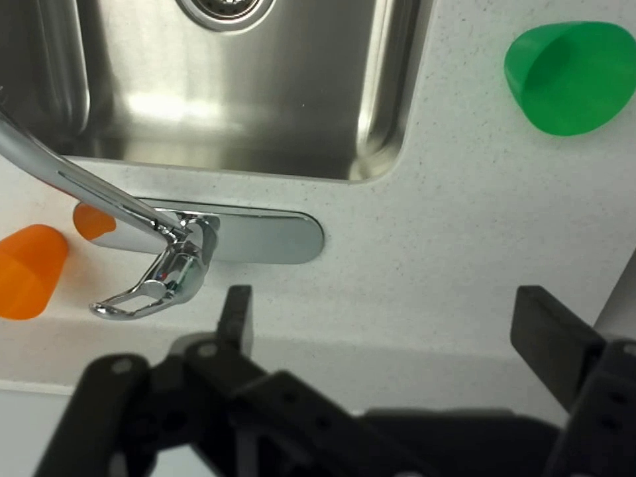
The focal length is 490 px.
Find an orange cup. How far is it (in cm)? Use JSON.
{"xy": [11, 275], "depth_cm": 48.6}
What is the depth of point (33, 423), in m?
0.464
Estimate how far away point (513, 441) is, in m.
0.089
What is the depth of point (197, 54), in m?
0.560
